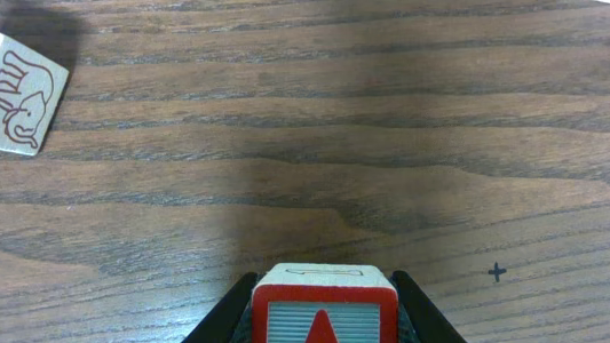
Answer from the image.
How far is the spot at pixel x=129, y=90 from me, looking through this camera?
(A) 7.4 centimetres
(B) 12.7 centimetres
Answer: B
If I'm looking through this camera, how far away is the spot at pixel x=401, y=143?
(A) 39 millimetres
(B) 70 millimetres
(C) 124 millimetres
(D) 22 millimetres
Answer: C
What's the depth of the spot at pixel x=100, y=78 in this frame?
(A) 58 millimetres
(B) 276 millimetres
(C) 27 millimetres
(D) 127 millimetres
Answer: D
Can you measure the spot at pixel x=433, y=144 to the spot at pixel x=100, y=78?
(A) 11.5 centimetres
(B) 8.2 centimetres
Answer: A
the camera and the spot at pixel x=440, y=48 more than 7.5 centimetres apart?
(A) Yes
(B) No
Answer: A
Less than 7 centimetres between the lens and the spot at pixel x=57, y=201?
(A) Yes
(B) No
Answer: B
